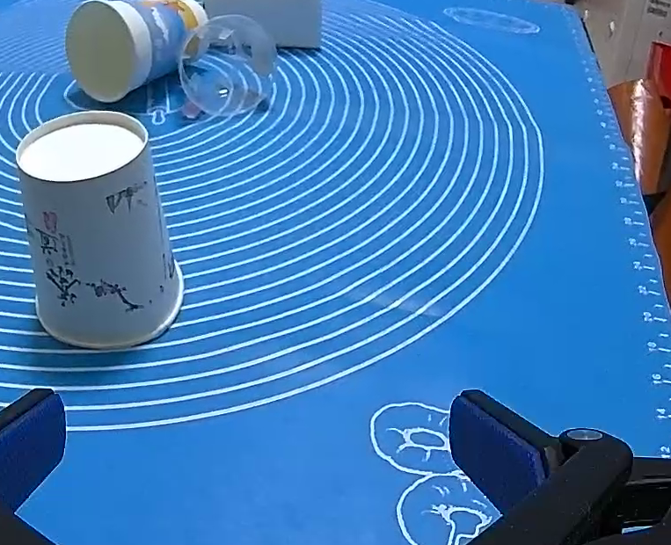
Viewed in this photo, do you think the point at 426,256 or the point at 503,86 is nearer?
the point at 426,256

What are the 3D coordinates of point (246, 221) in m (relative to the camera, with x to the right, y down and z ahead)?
(-0.044, -0.026, 0.327)

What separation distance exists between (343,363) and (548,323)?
3.82 inches

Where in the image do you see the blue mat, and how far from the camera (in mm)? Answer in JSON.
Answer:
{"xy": [402, 201], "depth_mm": 347}

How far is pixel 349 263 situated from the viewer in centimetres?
30.8

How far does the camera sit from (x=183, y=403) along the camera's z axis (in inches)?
9.53

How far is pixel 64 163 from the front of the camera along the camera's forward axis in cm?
21.9

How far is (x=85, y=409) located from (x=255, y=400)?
6.5 centimetres

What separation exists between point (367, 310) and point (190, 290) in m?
0.078

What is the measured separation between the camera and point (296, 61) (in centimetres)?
47.4

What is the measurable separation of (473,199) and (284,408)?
0.169 meters

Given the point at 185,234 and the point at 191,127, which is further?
the point at 191,127

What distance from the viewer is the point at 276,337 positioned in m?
0.270

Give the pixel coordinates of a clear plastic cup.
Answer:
[226,65]

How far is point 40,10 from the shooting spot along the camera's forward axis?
551 millimetres

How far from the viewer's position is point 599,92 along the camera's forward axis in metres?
0.475

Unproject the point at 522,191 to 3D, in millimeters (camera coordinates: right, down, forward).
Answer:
(107, -45, 363)

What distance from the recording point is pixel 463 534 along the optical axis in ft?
0.685

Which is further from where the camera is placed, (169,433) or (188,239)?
(188,239)
